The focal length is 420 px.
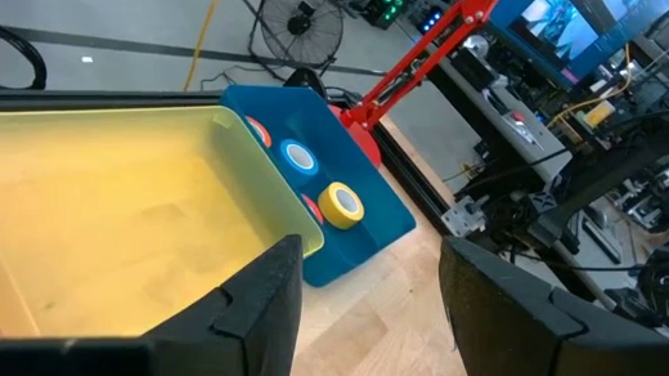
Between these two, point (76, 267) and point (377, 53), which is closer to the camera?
point (76, 267)

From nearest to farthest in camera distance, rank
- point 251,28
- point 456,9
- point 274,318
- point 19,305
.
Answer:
point 274,318 → point 19,305 → point 456,9 → point 251,28

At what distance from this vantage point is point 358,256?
0.546 metres

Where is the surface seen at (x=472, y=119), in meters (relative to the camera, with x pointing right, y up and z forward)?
(0.340, 0.170, 1.023)

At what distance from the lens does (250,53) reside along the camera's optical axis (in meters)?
2.637

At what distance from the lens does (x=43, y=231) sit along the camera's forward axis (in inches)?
12.28

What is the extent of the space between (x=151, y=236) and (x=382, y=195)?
317 millimetres

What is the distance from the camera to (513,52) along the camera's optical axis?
112.1 cm

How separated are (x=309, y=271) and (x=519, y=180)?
0.656m

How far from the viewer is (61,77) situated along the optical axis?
153.0 cm

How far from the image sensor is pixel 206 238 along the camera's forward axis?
40.8 centimetres

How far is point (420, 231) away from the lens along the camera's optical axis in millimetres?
703

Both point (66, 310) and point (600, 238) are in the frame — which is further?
point (600, 238)

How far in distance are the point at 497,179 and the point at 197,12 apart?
7.449 ft

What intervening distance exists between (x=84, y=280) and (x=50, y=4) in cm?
197.3

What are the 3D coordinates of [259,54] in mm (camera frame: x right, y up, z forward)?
(-495, 875, 2705)

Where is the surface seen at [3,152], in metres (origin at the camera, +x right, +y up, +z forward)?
(-0.242, 0.026, 0.298)

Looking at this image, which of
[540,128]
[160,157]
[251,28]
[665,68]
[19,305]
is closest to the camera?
[19,305]

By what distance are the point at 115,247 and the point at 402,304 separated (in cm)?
35.3

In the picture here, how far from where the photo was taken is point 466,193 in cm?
91.3

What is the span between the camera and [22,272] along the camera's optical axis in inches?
11.28

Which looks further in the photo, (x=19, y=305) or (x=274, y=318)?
(x=19, y=305)

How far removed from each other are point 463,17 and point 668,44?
14.953 ft
